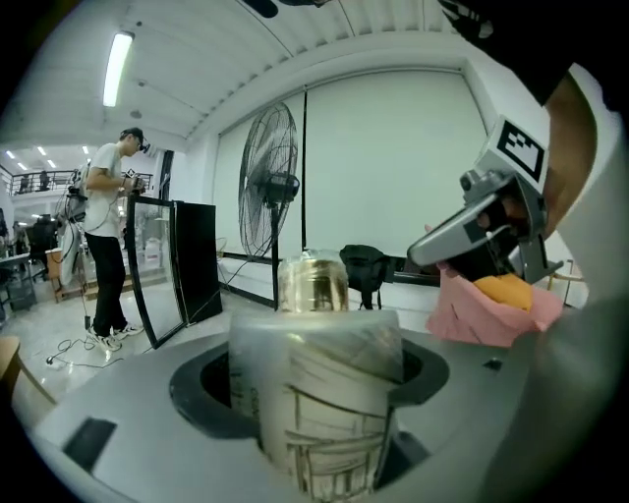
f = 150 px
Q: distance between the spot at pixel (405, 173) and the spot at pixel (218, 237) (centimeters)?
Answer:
261.9 centimeters
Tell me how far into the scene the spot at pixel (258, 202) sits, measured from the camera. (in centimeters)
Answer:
72.3 centimeters
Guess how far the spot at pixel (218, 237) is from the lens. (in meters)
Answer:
2.191 meters
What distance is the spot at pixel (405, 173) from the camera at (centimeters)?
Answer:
101.0 centimeters
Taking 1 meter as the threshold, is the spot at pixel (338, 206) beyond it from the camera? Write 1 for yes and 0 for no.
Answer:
1
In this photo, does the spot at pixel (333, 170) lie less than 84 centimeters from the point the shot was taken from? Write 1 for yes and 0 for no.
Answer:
0
